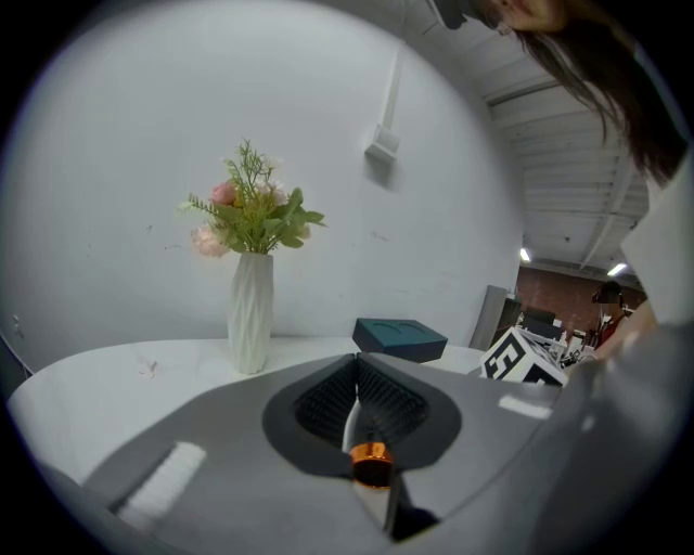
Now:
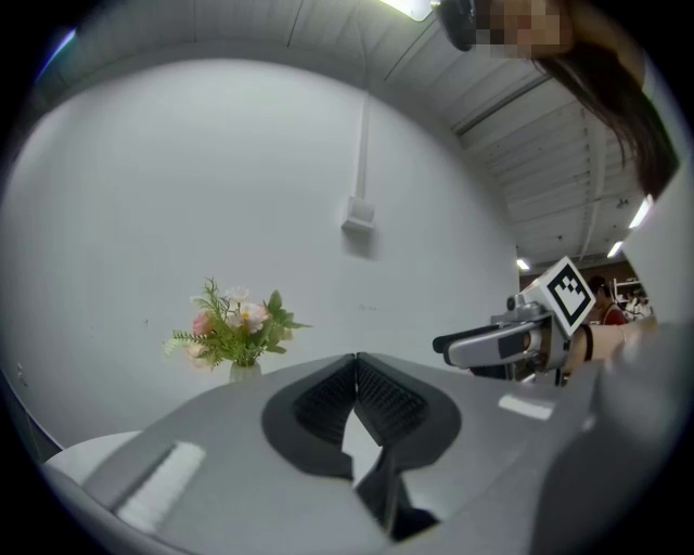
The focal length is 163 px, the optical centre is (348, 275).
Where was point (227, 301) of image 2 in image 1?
[260, 162]
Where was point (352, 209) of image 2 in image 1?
[378, 136]
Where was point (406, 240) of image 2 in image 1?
[424, 182]
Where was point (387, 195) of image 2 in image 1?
[412, 136]
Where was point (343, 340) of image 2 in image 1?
[352, 263]
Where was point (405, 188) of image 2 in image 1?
[430, 134]
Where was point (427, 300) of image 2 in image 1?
[435, 246]
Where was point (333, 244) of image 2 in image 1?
[355, 166]
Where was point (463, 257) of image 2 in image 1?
[474, 218]
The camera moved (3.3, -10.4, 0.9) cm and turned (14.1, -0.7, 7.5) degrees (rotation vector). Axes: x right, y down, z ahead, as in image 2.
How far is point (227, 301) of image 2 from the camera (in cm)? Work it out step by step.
Match in image 1: (260, 162)
Lens distortion: too large to triangulate
Estimated depth ≈ 16.5 cm
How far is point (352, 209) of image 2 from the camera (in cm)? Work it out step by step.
Match in image 1: (378, 136)
Lens distortion: too large to triangulate
Estimated depth ≈ 42.7 cm
